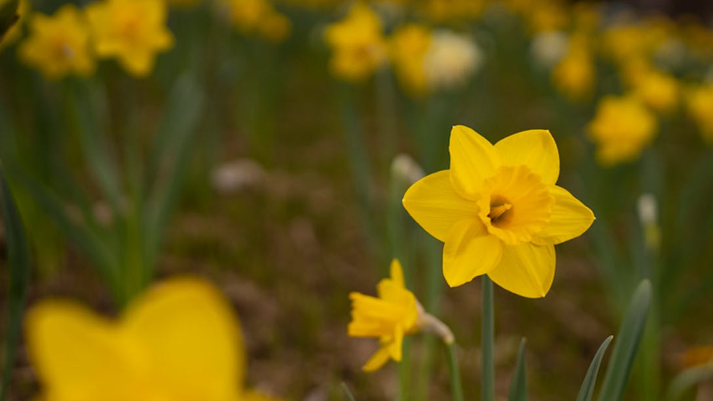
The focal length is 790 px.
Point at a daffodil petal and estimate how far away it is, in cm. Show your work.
Position in the image: (189, 336)
Edges: (148, 290), (237, 390)
Size in pixels = sqrt((237 - 148)**2 + (390 - 290)**2) = 134 px
Physical size ~ 3.8 cm
Distance from the camera = focal length * physical size / size in pixels = 790 * 3.8 / 134 = 22.4 cm
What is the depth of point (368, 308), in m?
0.328
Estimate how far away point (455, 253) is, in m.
0.319
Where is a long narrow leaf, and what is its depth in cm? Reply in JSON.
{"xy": [11, 323], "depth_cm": 40.0}
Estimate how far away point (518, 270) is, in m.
0.327
